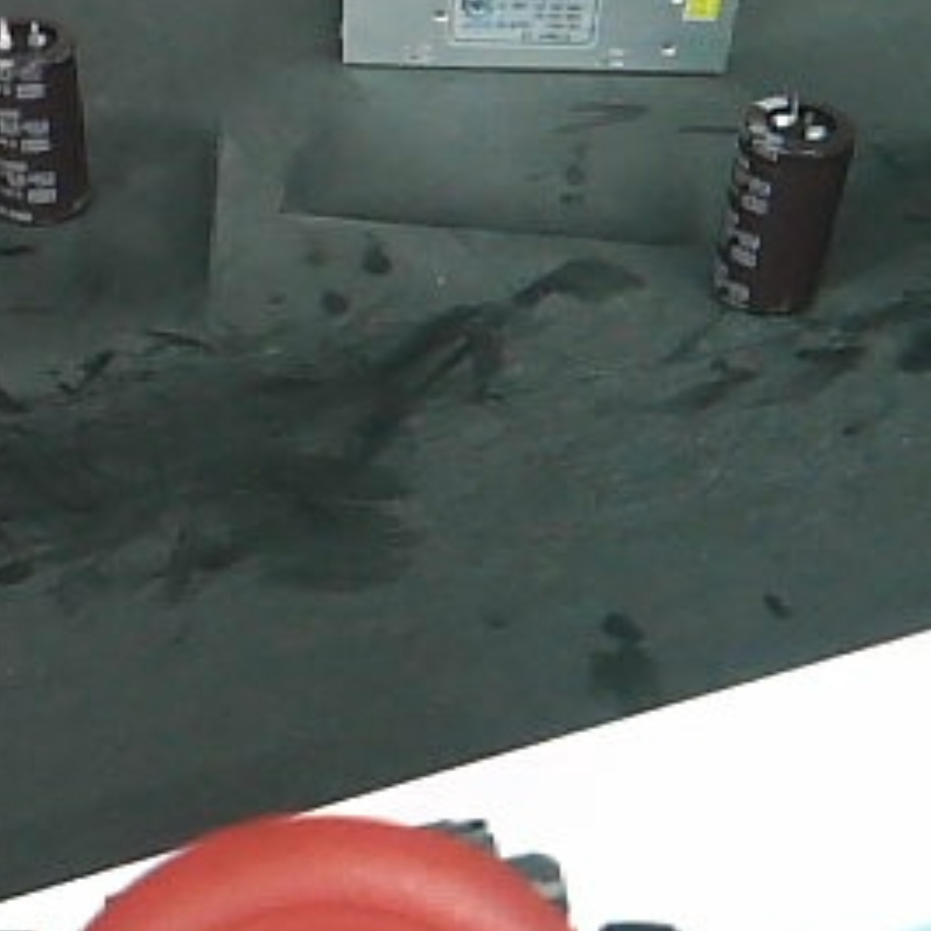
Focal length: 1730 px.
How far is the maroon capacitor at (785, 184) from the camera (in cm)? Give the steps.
True size: about 5.4 cm
Edges: (755, 308), (806, 104)
Apparent size = sqrt((806 - 755)^2 + (308 - 104)^2) = 210 px
Depth = focal length * true size / apparent size = 1730 * 5.4 / 210 = 44.5 cm
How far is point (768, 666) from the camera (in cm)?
38.5
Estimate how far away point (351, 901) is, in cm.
10.2
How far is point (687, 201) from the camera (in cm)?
52.7
